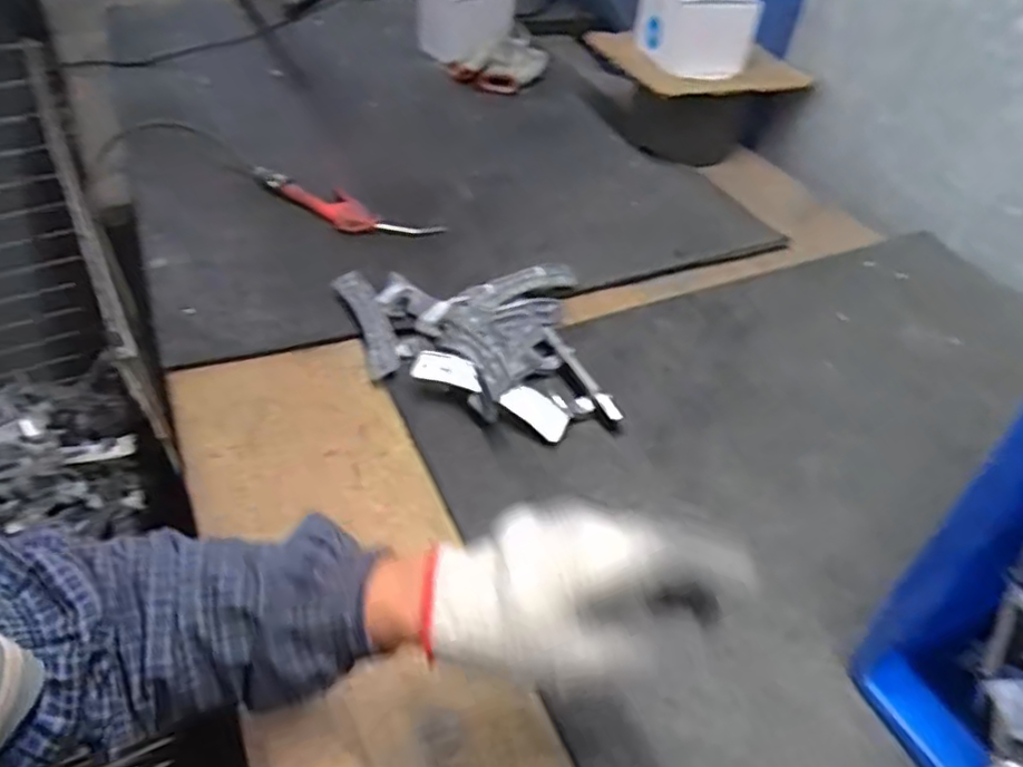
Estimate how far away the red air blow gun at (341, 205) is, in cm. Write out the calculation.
Edges: (251, 170), (435, 234)
Physical span ≈ 26.1 cm
Apparent span = √((435 − 251)² + (234 − 170)²) = 195 px
Focal length ≈ 760 px
Depth = focal length × physical span / apparent span = 760 × 26.1 / 195 = 101.7 cm
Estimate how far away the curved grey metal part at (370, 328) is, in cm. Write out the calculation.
Edges: (346, 273), (390, 376)
Physical span ≈ 12.3 cm
Apparent span = √((390 − 346)² + (376 − 273)²) = 112 px
Depth = focal length × physical span / apparent span = 760 × 12.3 / 112 = 83.5 cm
